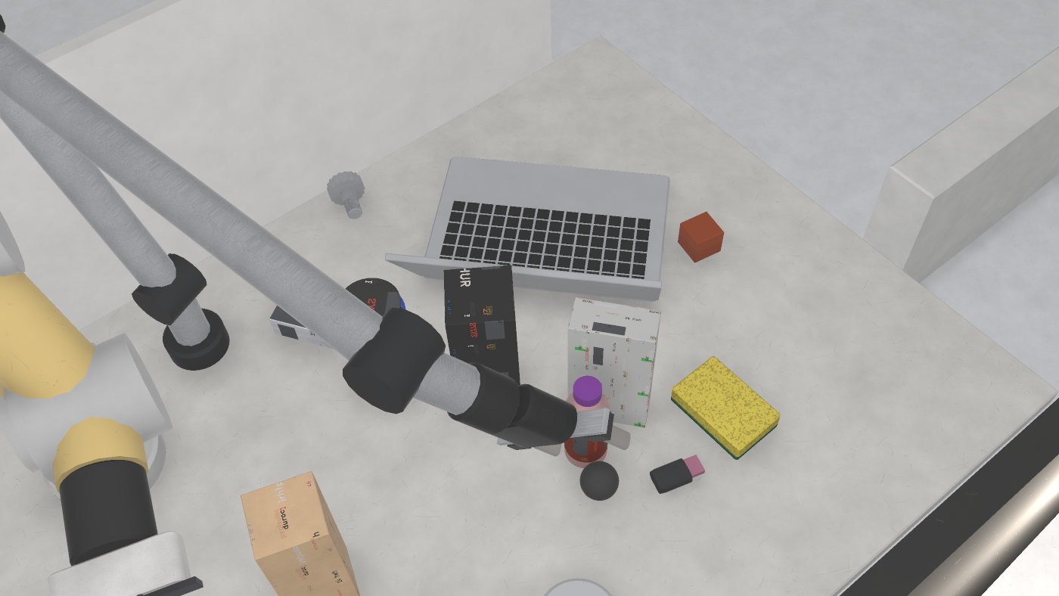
The actual distance between the box @ <615, 354> and the ball @ <599, 480> is close to 14.2 centimetres.
Measured from the camera, the farther of the ball @ <599, 480> and the laptop @ <550, 228> is the laptop.
The box @ <615, 354> is at a depth of 107.3 centimetres.
